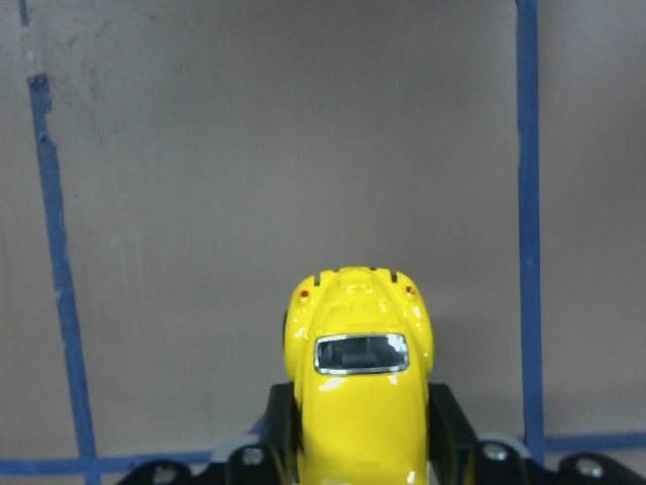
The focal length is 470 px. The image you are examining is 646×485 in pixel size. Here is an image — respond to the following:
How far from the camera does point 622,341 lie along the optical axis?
23.5cm

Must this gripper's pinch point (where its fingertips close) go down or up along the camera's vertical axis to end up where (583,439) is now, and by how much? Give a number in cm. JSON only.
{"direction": "down", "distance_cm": 4.4}

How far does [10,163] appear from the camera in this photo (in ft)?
0.779

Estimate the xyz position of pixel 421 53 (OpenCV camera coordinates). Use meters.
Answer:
(0.044, -0.089, 0.223)

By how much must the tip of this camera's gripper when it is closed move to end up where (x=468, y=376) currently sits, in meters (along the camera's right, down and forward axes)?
(0.061, 0.011, 0.081)

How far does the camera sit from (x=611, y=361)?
236mm

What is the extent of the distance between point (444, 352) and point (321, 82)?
0.149 m

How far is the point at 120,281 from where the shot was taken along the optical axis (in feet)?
0.795

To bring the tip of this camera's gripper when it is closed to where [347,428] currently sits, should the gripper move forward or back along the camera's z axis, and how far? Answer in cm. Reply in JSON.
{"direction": "back", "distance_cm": 2.5}

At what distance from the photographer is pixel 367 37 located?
0.224 m

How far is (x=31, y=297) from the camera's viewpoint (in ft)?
0.804

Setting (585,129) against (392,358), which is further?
(585,129)

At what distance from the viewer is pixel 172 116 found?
23.2cm

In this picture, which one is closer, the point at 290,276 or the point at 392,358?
the point at 392,358

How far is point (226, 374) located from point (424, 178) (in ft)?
0.471

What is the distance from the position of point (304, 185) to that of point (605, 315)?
0.165m

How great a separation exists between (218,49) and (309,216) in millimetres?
93

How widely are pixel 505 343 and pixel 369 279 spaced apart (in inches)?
4.61

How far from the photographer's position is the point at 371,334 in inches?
5.64

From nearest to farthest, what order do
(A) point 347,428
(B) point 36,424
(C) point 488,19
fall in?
(A) point 347,428, (C) point 488,19, (B) point 36,424

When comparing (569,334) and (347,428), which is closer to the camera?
(347,428)

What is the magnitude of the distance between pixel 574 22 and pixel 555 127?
0.049 m

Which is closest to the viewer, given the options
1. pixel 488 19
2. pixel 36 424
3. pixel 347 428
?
pixel 347 428

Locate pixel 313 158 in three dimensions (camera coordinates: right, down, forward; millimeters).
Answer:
(-8, -40, 231)

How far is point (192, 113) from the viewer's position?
23.1 centimetres

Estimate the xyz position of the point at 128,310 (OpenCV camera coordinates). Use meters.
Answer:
(-0.105, 0.037, 0.244)

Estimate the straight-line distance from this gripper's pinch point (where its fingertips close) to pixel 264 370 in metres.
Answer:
0.096
